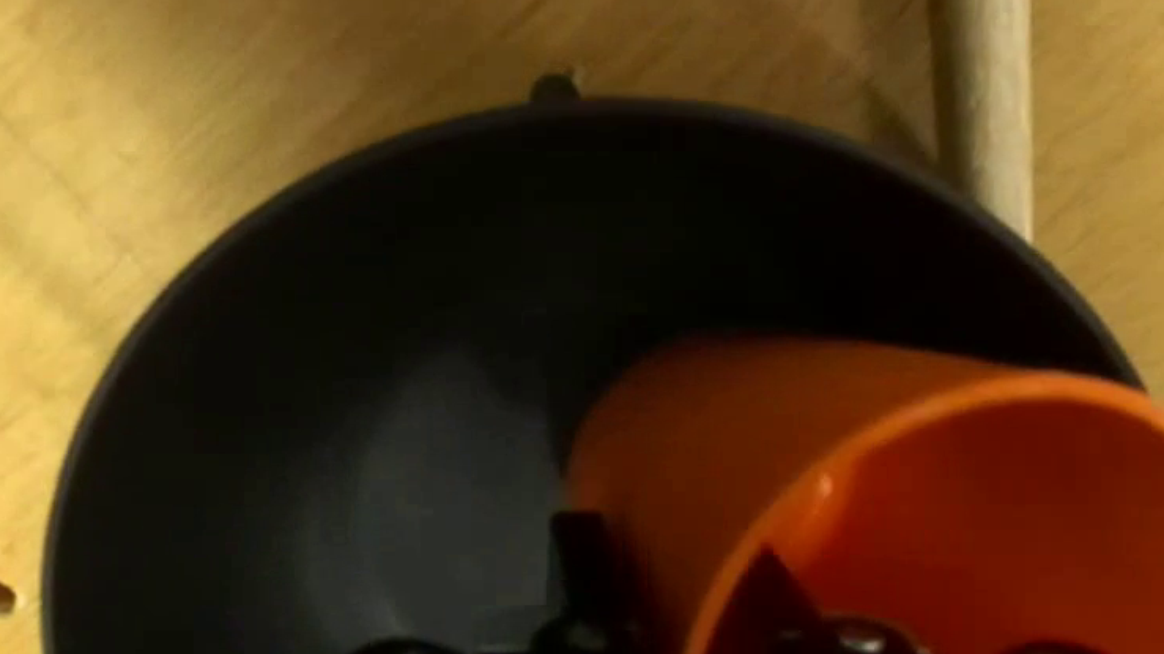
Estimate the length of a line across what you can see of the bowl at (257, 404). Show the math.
Physical size ≈ 13.6 cm
Edge pixels: (44, 569), (931, 185)
Size in the image = √((931 − 44)² + (569 − 185)²) = 967 px
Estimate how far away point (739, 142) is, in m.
0.150
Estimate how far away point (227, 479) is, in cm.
21.0
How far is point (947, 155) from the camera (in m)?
0.201
